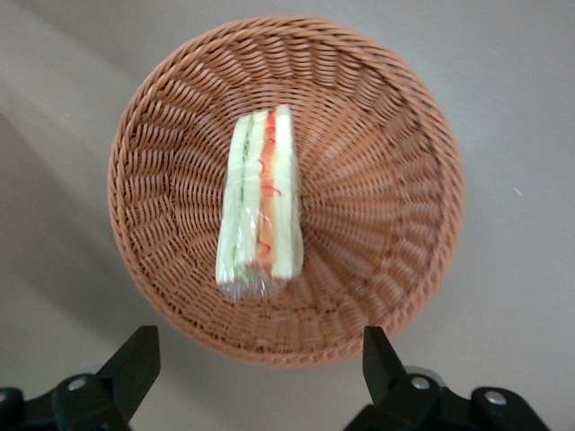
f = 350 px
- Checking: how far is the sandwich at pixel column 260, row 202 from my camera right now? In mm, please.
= 241
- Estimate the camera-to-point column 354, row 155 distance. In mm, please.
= 309
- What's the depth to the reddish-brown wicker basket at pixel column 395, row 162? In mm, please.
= 303
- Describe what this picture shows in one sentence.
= A plastic-wrapped sandwich with white bread and green and orange-red filling lies in a round brown wicker basket on a plain grey surface, with two black gripper fingers at the bottom of the view.
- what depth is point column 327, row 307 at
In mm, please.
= 332
